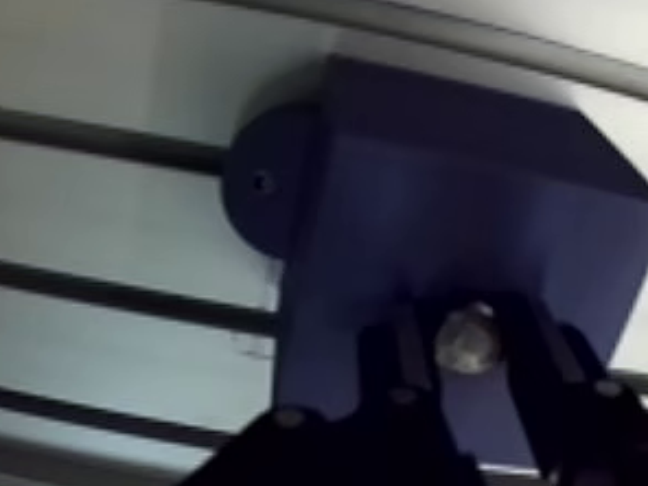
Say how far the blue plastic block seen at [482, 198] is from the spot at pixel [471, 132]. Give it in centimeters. ~2.2cm.
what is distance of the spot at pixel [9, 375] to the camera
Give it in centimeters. ~27.0cm.
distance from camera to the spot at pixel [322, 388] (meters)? ~0.188m.
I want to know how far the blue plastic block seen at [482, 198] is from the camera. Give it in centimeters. ~16.8cm.
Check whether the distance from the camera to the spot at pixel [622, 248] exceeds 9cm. Yep.
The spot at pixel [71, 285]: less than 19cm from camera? Nope.
